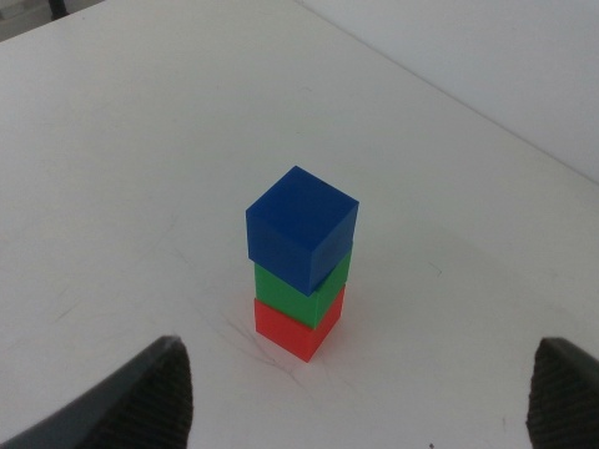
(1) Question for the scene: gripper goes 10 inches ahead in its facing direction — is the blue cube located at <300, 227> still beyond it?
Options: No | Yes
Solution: No
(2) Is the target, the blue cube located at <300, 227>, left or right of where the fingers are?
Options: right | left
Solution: left
